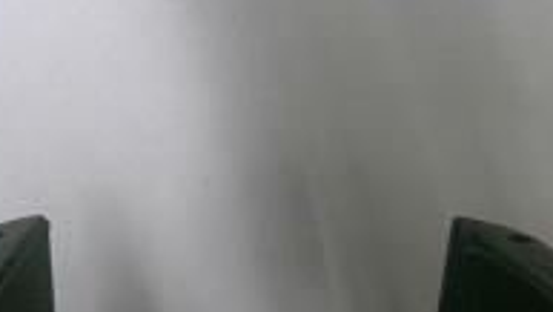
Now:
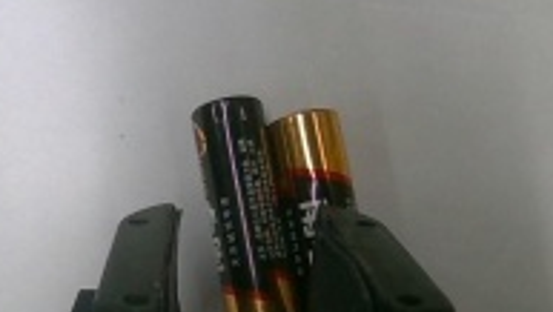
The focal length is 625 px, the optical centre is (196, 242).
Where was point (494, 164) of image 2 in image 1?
out of view
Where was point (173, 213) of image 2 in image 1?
on the gripper
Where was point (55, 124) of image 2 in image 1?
out of view
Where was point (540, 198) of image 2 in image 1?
out of view
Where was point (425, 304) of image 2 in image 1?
on the gripper
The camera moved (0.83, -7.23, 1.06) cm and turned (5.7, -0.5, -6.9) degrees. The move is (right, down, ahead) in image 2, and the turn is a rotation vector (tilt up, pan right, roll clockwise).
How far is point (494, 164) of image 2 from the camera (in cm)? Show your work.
Match in image 1: out of view, so can't triangulate
Estimated depth ≈ 13.2 cm
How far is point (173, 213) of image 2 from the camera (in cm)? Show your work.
Match in image 1: it moves with the camera, so can't triangulate
Estimated depth ≈ 9.9 cm
